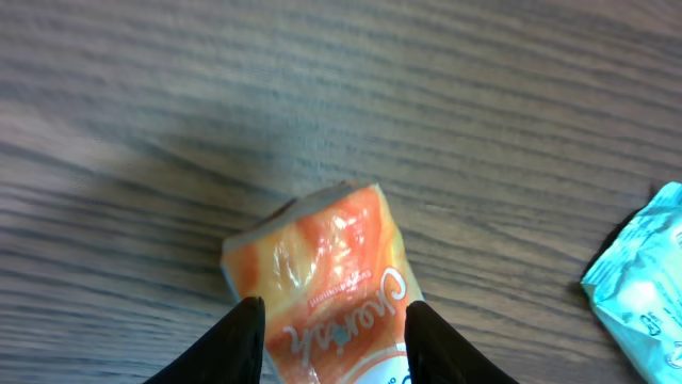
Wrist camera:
Prompt: If the teal wipes pack at column 633, row 277 were moved halfway toward the orange packet at column 344, row 321, would it then be right of the orange packet at column 344, row 321 in the camera's view?
Response: yes

Prompt: To get the teal wipes pack at column 633, row 277 sliding away from the orange packet at column 344, row 321, which side of it do I hit, left or right, camera view?
Response: left

Prompt: Advising a photographer using on-camera flash on two matching objects: which risks being overexposed, the orange packet at column 344, row 321 or the teal wipes pack at column 633, row 277?
Response: the orange packet

